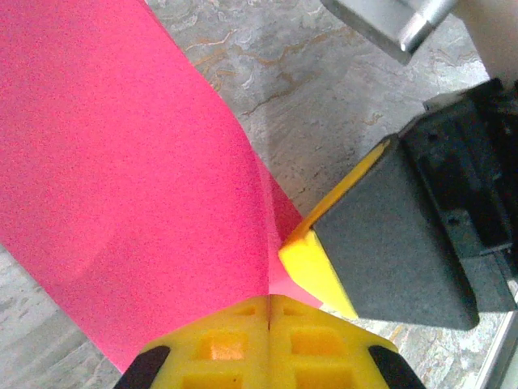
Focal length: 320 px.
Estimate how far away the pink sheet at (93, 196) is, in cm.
11.9
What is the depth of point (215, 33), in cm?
14.3
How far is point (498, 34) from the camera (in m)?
0.085
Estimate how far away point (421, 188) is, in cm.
9.0
